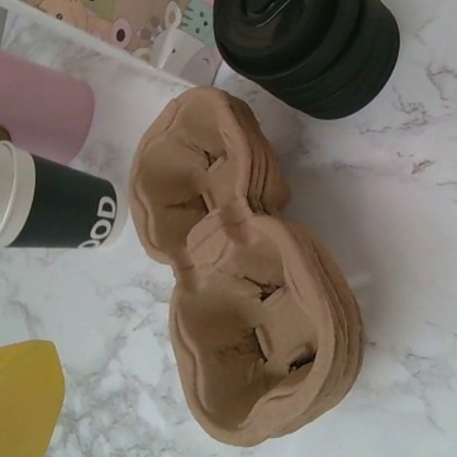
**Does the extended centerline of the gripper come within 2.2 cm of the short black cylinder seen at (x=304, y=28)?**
no

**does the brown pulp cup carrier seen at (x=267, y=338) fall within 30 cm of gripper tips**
yes

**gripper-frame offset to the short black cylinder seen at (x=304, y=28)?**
0.6 cm right, 3.3 cm up, 20.0 cm forward

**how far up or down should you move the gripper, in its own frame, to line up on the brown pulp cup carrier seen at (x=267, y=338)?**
14.1 cm down

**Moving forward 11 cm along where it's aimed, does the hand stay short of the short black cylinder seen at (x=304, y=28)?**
yes

